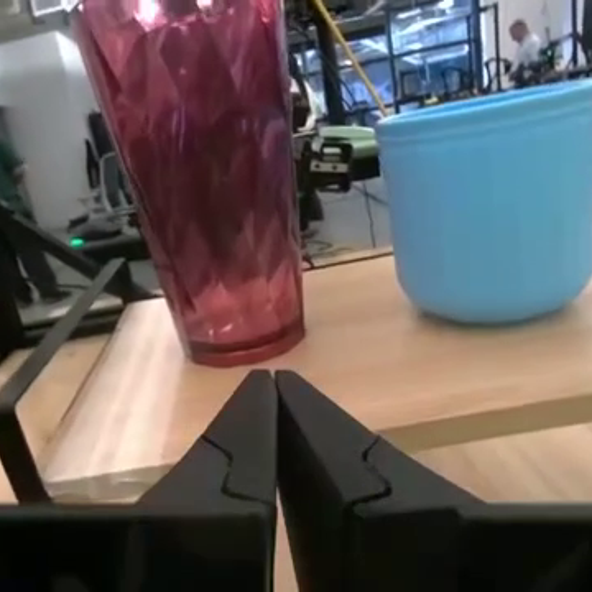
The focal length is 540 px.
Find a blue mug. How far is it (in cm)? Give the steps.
Pixel: (490, 157)
Opposite edges: (486, 97), (518, 320)
Size in pixels = sqrt((518 - 486)^2 + (320 - 97)^2) = 225 px
Actual size: about 9.0 cm
Depth = focal length * actual size / size in pixels = 540 * 9.0 / 225 = 21.6 cm
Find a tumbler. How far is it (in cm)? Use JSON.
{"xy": [185, 58], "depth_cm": 19.8}
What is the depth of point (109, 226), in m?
1.261
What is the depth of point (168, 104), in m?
0.205
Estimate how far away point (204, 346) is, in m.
0.250
